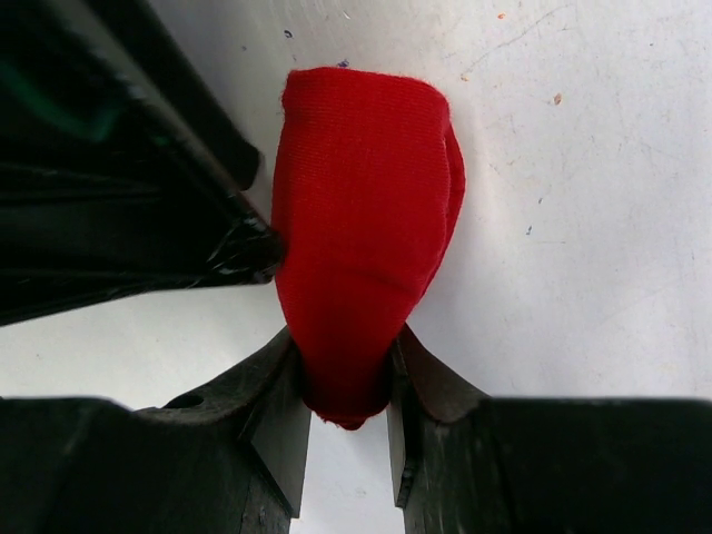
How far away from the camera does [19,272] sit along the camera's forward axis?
0.075m

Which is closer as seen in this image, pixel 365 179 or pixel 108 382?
pixel 365 179

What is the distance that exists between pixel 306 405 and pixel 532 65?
0.111 meters

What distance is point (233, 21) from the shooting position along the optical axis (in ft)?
0.395

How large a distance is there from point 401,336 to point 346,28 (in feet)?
0.281

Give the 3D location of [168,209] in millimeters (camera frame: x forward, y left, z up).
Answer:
(83, 37, 11)

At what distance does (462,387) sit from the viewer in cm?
8.2

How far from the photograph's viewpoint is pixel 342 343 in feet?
0.341

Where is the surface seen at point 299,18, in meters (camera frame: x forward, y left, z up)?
(0.119, 0.018, 0.068)

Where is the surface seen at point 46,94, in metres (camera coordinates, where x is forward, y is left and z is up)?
(0.060, 0.045, 0.024)

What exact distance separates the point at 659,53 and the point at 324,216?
4.08 inches

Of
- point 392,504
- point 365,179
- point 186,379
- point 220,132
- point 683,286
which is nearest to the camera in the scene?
point 365,179

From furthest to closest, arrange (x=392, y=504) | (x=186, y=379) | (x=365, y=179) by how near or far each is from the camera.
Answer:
(x=392, y=504)
(x=186, y=379)
(x=365, y=179)

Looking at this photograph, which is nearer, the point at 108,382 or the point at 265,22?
the point at 265,22

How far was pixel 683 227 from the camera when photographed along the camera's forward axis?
138 millimetres

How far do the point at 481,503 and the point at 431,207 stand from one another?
0.245ft

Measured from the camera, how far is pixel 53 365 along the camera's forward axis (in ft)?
0.566

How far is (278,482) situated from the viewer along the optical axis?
0.082 m

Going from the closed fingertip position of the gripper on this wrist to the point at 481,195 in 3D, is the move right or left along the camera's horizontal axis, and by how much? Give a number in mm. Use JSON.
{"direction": "right", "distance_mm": 42}

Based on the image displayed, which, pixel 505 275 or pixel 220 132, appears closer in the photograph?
pixel 220 132

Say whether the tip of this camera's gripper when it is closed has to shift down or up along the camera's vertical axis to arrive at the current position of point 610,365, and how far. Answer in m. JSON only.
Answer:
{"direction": "down", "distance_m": 0.019}

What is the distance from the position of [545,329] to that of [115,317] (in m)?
0.158

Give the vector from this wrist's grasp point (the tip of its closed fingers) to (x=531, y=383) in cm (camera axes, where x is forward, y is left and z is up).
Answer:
(1.6, -6.8, -2.7)

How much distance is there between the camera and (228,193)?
0.086 meters

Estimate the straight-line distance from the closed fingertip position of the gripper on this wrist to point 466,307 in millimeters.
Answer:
41

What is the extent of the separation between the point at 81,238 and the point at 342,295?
53mm

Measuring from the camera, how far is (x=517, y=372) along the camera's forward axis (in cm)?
16.4
